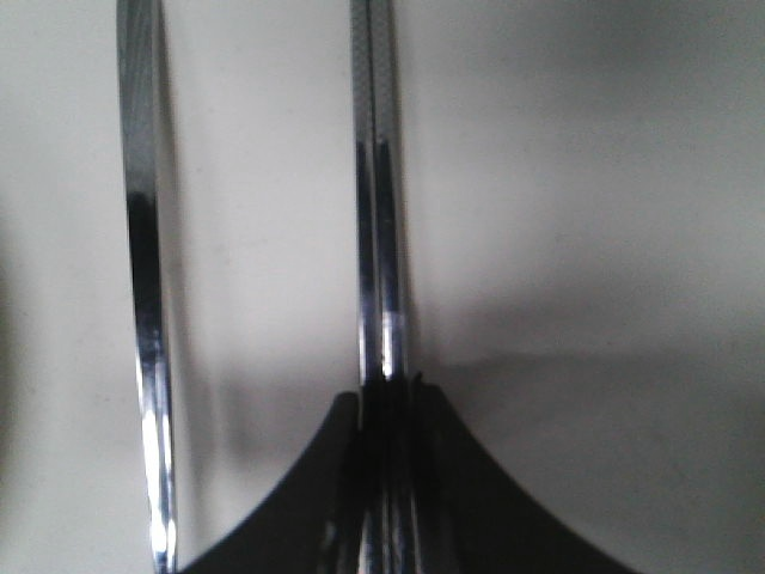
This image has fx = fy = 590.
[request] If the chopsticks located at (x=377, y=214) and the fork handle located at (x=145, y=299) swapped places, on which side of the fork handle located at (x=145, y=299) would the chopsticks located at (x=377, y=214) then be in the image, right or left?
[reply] Left.
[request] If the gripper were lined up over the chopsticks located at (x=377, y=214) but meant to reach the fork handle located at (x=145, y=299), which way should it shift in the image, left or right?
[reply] Left.
